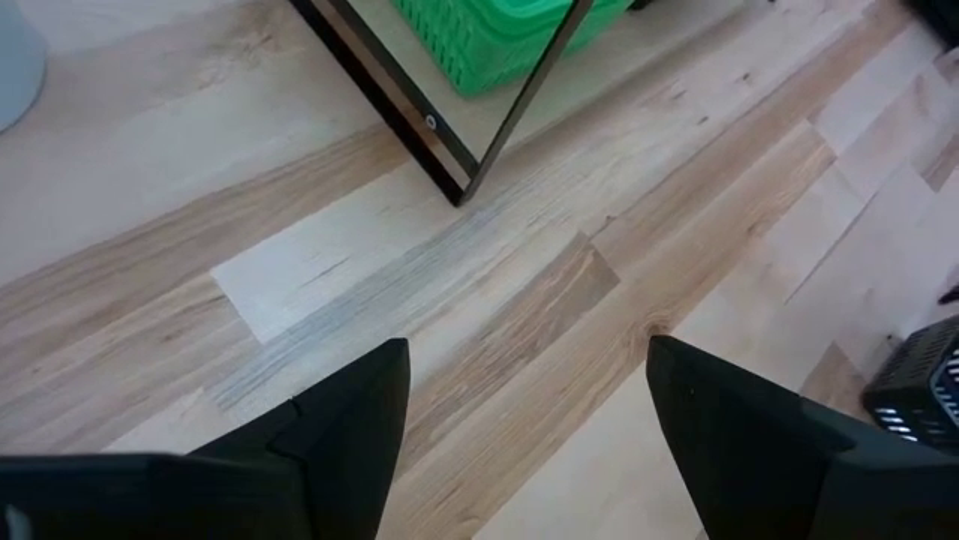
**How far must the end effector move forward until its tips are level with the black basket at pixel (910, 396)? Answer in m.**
Approximately 0.163 metres.

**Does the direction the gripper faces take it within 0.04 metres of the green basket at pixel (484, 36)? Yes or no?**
No.

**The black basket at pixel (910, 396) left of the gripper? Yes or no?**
No.

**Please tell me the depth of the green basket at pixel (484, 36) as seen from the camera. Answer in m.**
Approximately 0.197 metres.

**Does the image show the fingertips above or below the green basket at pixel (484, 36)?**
Below.

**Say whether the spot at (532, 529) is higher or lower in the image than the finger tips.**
Lower.

